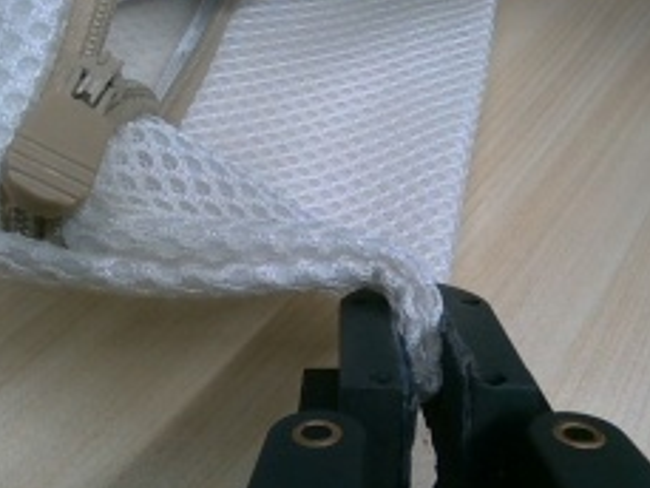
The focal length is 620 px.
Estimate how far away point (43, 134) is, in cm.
8.6
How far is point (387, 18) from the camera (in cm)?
17.7
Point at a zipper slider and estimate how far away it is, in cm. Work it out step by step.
Location: (55, 151)
Opposite edges: (18, 232), (106, 54)
Size in pixels = √((106 - 18)² + (232 - 54)²) = 199 px
True size ≈ 3.0 cm
Depth = focal length × true size / size in pixels = 620 × 3.0 / 199 = 9.3 cm
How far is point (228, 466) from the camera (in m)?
0.11
